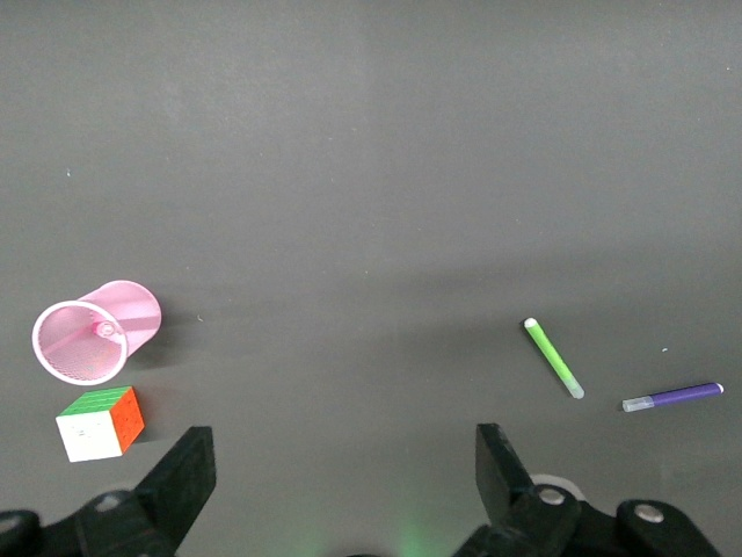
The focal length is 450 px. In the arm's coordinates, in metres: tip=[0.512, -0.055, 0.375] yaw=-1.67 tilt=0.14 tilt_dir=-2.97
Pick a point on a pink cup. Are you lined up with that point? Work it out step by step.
Pink cup: pixel (72, 348)
Spot straight below the gripper: (353, 265)
Offset right in the picture ≈ -0.301 m
Offset up in the picture ≈ -0.071 m
Picture right, in the arm's axes = (cos(yaw), sin(yaw)) = (cos(-1.67), sin(-1.67)) = (-0.099, -0.995)
Picture up, in the arm's axes = (-sin(yaw), cos(yaw)) = (0.995, -0.099)
Move = offset right × picture right + offset up × picture up = -0.301 × (-0.099, -0.995) + (-0.071) × (0.995, -0.099) = (-0.041, 0.307) m
Target = tip + move = (0.512, -0.055) + (-0.041, 0.307) = (0.471, 0.252) m
Length of the move = √((-0.041)² + 0.307²) = 0.310 m
Lined up (within 0.02 m)? 0.310 ≥ 0.02, so no
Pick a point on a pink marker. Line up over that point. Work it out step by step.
Pink marker: pixel (108, 330)
Spot straight below the gripper: (353, 265)
Offset right in the picture ≈ -0.238 m
Offset up in the picture ≈ -0.039 m
Picture right, in the arm's axes = (cos(yaw), sin(yaw)) = (cos(-1.67), sin(-1.67)) = (-0.099, -0.995)
Picture up, in the arm's axes = (-sin(yaw), cos(yaw)) = (0.995, -0.099)
Move = offset right × picture right + offset up × picture up = -0.238 × (-0.099, -0.995) + (-0.039) × (0.995, -0.099) = (-0.015, 0.241) m
Target = tip + move = (0.512, -0.055) + (-0.015, 0.241) = (0.497, 0.186) m
Length of the move = √((-0.015)² + 0.241²) = 0.241 m
Lined up before the move (within 0.02 m)? 0.241 ≥ 0.02, so no
